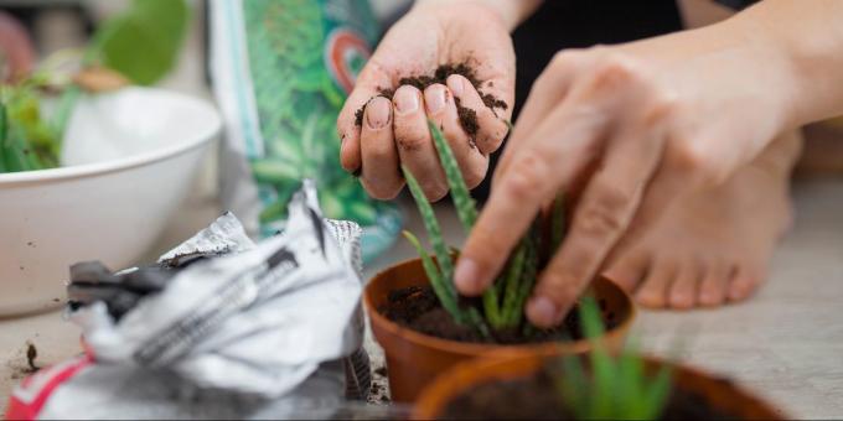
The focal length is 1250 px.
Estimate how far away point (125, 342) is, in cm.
58.5
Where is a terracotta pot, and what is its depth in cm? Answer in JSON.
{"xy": [445, 353], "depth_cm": 58.5}
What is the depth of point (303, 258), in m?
0.64
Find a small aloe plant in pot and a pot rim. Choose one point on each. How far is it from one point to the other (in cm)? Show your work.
Small aloe plant in pot: at (508, 279), depth ≈ 62.7 cm
Pot rim: at (490, 347), depth ≈ 58.9 cm
Offset in the image plane ≈ 3.2 cm
Depth offset = 62.7 - 58.9 = 3.8 cm
Straight-line distance = √(offset in the image plane² + depth offset²) = √(3.2² + 3.8²) = 5.0 cm
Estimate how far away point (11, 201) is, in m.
0.82
